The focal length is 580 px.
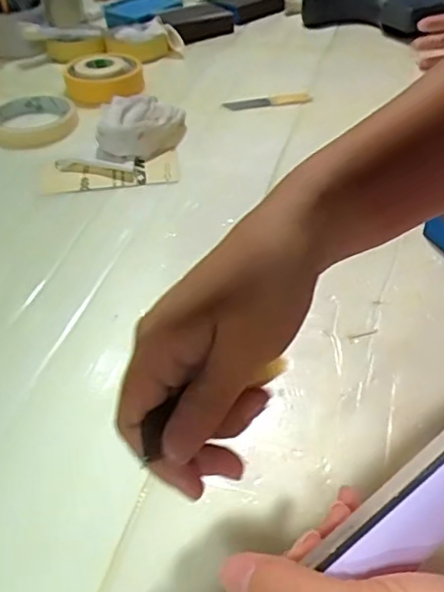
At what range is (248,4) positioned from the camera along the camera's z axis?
2.699 feet

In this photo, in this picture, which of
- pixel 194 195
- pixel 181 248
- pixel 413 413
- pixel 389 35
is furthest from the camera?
pixel 389 35

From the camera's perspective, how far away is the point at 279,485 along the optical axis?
0.306m

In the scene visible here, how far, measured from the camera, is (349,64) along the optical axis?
742mm

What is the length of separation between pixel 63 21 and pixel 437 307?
0.676 m

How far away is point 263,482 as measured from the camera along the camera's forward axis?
0.307 meters

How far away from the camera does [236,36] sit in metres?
0.794

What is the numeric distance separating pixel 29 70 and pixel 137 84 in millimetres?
162

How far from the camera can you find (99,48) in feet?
2.515

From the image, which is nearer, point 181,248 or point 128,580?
point 128,580

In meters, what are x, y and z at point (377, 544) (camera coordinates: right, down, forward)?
(0.055, 0.088, 0.198)

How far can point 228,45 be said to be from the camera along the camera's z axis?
77.9 cm

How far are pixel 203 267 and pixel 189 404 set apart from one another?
5.8 centimetres

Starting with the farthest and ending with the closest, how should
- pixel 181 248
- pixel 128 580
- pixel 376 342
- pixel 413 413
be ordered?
pixel 181 248 > pixel 376 342 > pixel 413 413 > pixel 128 580

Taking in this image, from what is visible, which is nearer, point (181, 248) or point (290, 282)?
point (290, 282)

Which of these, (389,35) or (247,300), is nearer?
(247,300)

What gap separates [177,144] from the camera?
0.595 metres

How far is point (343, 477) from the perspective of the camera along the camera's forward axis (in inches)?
12.12

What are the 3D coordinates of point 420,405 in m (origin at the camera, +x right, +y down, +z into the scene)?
(0.119, 0.066, 0.338)

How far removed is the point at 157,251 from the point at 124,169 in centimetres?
11.9

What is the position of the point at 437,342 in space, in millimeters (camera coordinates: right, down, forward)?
(144, 31, 381)

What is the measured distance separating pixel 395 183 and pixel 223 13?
62.9 centimetres

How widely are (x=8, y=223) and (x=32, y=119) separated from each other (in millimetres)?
156
